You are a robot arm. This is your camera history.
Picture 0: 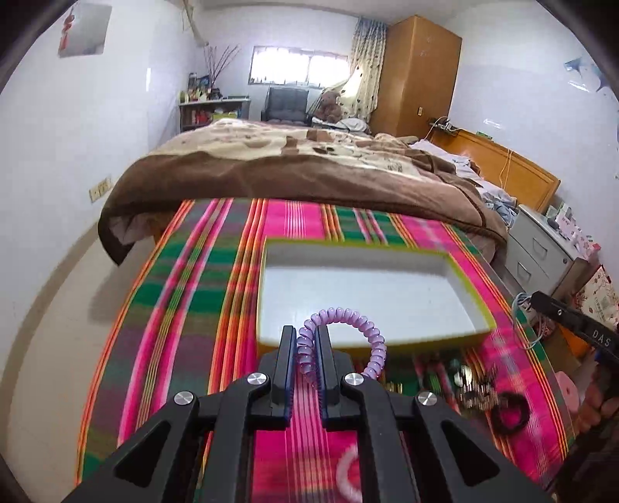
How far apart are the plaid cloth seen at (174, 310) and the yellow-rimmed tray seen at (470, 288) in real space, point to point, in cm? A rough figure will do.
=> roughly 38 cm
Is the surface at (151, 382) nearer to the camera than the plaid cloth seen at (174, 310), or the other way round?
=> the surface at (151, 382)
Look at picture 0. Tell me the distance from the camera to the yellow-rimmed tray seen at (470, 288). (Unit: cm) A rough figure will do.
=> roughly 28 cm
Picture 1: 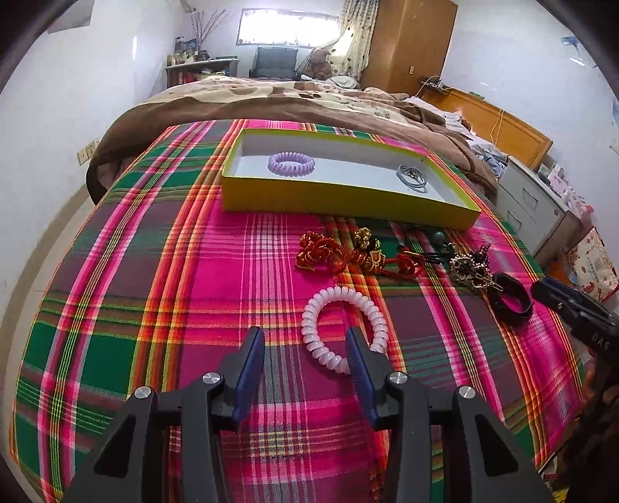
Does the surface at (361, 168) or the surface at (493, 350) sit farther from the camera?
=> the surface at (361, 168)
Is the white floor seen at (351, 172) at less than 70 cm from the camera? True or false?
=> true
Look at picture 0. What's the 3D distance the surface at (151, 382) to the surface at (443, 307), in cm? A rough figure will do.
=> roughly 35 cm
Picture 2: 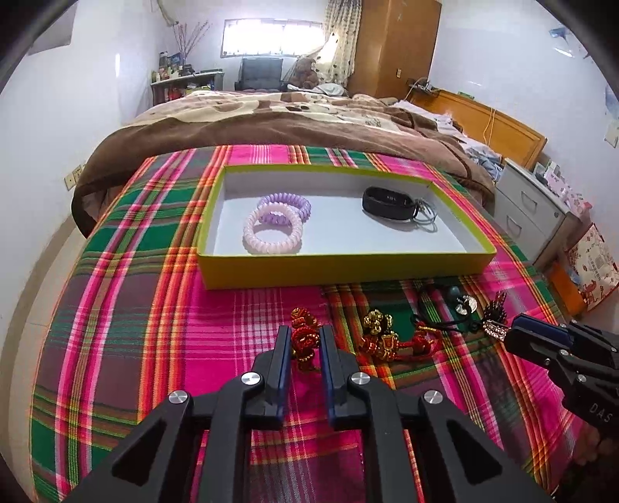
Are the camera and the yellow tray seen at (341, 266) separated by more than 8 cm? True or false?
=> true
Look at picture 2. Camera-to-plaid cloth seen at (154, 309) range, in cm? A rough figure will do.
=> roughly 14 cm
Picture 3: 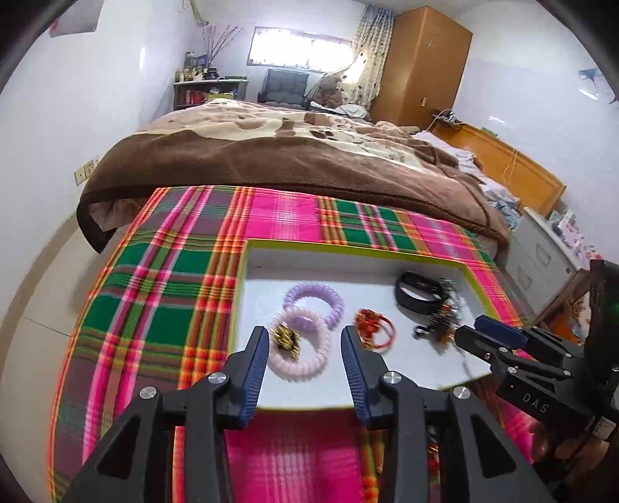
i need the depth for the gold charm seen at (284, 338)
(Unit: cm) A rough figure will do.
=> roughly 17 cm
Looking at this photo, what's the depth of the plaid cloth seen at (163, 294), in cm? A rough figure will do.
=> roughly 19 cm
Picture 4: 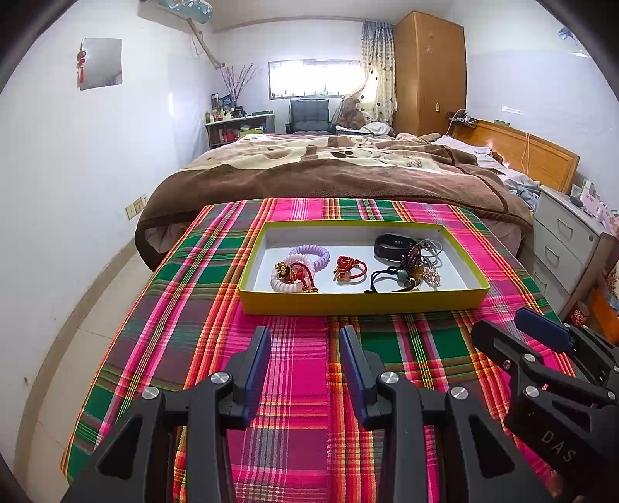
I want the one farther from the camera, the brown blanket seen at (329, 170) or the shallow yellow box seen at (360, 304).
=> the brown blanket
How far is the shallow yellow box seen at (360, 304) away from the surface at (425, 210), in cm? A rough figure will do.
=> roughly 34 cm
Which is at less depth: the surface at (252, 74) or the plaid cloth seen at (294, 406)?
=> the plaid cloth seen at (294, 406)
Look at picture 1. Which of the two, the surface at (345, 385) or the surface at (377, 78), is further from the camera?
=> the surface at (377, 78)
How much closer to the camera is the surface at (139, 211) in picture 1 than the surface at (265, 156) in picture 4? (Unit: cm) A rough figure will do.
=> 75 cm
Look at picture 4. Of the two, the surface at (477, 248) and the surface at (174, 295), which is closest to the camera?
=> the surface at (174, 295)
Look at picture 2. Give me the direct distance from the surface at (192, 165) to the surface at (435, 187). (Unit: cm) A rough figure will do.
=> roughly 36 cm
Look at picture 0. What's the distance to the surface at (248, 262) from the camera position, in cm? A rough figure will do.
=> roughly 30 cm
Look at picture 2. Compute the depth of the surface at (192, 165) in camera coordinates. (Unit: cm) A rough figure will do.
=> roughly 30 cm
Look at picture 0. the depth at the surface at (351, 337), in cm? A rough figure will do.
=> roughly 23 cm
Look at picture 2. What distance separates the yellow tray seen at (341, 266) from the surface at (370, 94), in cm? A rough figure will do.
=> roughly 243 cm
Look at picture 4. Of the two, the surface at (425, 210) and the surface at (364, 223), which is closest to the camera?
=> the surface at (364, 223)
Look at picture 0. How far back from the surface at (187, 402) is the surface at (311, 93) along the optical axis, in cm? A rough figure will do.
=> roughly 218 cm
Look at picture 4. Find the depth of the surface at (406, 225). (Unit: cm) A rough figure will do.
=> roughly 34 cm
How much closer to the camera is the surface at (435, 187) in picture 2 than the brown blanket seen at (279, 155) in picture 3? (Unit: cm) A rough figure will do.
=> 36 cm
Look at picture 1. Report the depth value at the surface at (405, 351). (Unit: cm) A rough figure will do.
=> roughly 13 cm
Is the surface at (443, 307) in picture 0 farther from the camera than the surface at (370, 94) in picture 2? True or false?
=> false
